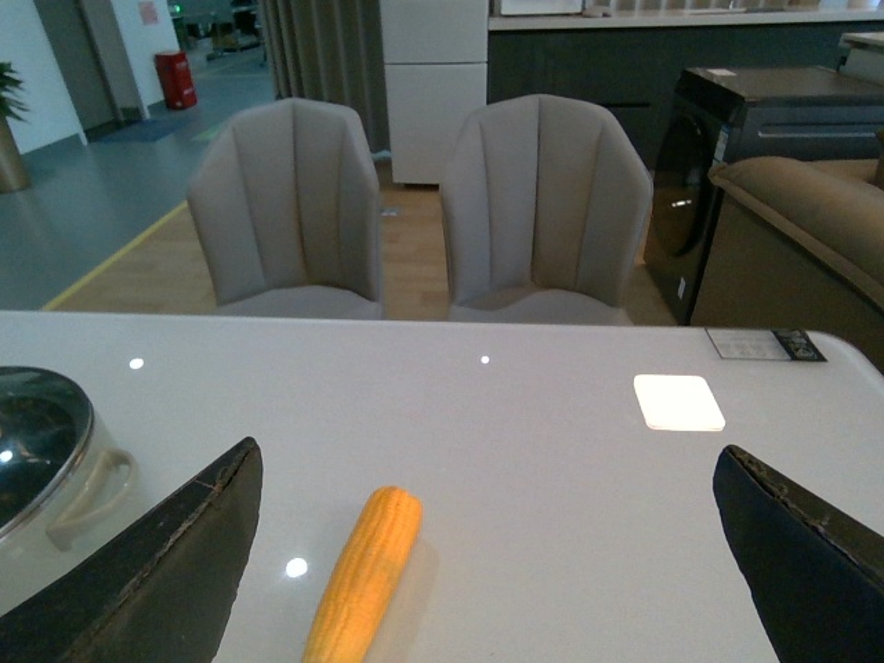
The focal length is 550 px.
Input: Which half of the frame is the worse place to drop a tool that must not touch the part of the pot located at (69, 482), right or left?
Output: Left
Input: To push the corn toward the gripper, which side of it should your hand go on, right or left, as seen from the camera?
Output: Left
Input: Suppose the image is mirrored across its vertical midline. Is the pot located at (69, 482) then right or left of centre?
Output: Right
